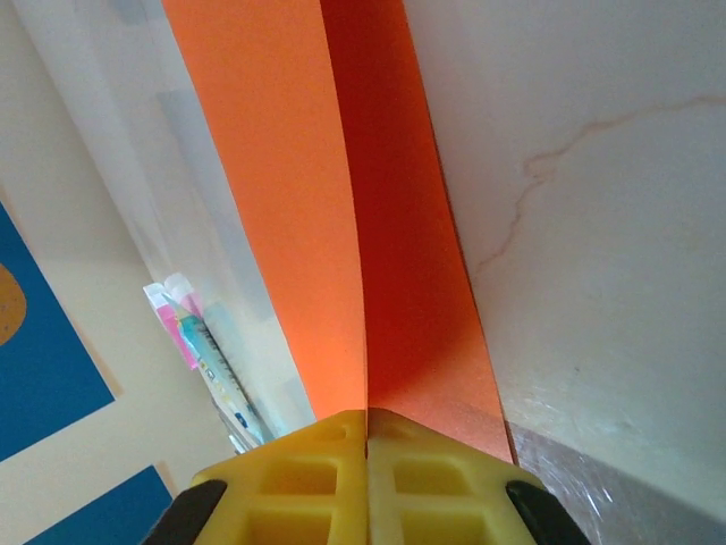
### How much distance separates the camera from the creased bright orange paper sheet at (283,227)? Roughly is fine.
13 cm, roughly.

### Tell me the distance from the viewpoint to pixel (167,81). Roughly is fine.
About 17 cm from the camera.

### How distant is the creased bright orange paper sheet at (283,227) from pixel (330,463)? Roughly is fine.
Estimated: 8 cm.

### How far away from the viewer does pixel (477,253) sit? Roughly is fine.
The depth is 7 cm.

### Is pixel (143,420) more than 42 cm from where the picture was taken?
Yes.

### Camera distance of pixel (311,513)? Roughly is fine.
The camera is 6 cm from pixel (311,513).

